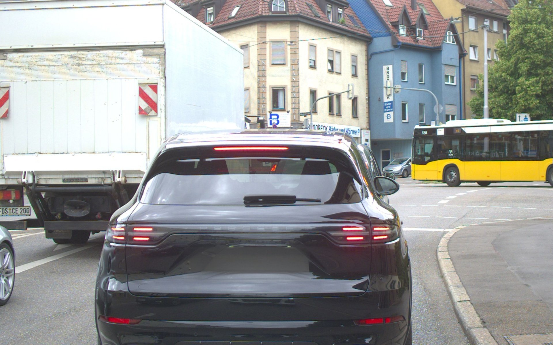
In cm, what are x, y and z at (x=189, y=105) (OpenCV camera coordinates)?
(-120, -88, 1389)

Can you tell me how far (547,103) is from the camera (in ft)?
205

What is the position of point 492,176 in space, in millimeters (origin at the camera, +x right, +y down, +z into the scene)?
(9747, 311, 44157)

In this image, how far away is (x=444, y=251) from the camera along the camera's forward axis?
14406 millimetres

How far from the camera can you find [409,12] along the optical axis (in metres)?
78.5

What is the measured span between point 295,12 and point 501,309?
6147cm

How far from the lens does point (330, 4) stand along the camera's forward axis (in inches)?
2879

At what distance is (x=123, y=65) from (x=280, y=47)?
56.3m

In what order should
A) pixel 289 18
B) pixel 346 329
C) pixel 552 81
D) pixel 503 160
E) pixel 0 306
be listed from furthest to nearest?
1. pixel 289 18
2. pixel 552 81
3. pixel 503 160
4. pixel 0 306
5. pixel 346 329

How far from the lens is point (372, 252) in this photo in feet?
18.3

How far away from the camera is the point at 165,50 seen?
13.2m

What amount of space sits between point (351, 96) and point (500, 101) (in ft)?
45.1

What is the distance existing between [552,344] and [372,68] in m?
71.6

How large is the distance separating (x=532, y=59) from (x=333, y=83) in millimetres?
14915

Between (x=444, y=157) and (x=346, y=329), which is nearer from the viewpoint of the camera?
(x=346, y=329)

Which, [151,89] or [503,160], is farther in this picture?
[503,160]

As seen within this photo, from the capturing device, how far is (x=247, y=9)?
234ft

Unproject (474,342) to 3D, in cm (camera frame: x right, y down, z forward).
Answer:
(158, 137, 783)

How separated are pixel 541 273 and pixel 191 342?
6380 mm

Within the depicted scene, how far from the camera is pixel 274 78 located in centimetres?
6894

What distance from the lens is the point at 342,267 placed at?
564cm

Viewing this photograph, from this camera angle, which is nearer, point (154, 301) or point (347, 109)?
point (154, 301)

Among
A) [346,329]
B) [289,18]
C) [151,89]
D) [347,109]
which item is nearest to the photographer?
[346,329]
